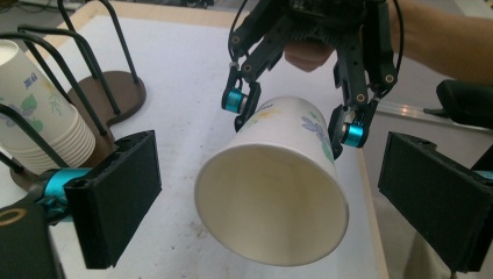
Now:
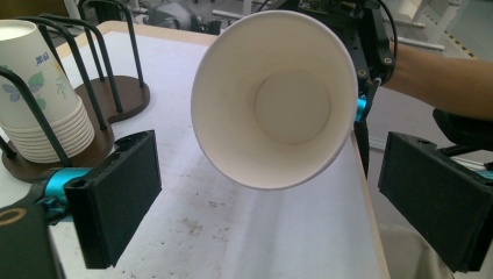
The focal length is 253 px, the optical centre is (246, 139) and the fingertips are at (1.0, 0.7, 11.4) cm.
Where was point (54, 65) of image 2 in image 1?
[44, 84]
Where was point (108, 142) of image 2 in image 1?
[110, 148]
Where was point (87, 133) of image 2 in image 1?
[88, 143]
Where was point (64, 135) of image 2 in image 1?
[65, 150]
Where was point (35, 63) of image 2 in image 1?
[24, 87]
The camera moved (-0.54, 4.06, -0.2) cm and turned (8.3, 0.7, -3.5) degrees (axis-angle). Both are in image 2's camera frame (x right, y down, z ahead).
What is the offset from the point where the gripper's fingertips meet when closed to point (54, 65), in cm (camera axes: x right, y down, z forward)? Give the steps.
In image 1: (44, 84)
Lens distortion: small
Without the rotation = (44, 84) rotated by (-8.3, -0.7, 3.5) degrees = (46, 109)
Parallax in y = 109 - 65 = 44 px
Pixels from centre = 109 - 139 = -30 px
Depth = (focal length × move down - pixels from centre × move ahead) / parallax = (253 × 4.06 - (-30) × (-0.2)) / 44 = (1027.18 - 6) / 44 = 1021.18 / 44 = 23.2 cm
Right of the camera ≈ -17.9 cm
Down from the camera ≈ -6.8 cm
Offset = (right, down, depth) - fingertips = (-17.9, -6.8, 23.2) - (1.0, 0.7, 11.4) = (-18.9, -7.5, 11.8) cm
Between the fingers? no
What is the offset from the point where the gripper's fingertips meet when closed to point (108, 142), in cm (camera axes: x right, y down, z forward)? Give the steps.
In image 1: (110, 148)
Lens distortion: small
Without the rotation = (110, 148) rotated by (-8.3, -0.7, 3.5) degrees = (103, 177)
Parallax in y = 177 - 142 = 35 px
Pixels from centre = 177 - 139 = 38 px
Depth = (focal length × move down - pixels from centre × move ahead) / parallax = (253 × 4.06 - 38 × (-0.2)) / 35 = (1027.18 - (-7.6)) / 35 = 1034.78 / 35 = 29.6 cm
Right of the camera = (x - centre x) × depth / focal length = (108 - 246) × 29.6 / 253 = -16.1 cm
Down from the camera = (y - centre y) × depth / focal length = (142 - 139) × 29.6 / 253 = 0.4 cm
Offset = (right, down, depth) - fingertips = (-16.1, 0.4, 29.6) - (1.0, 0.7, 11.4) = (-17.1, -0.3, 18.2) cm
Between the fingers? no
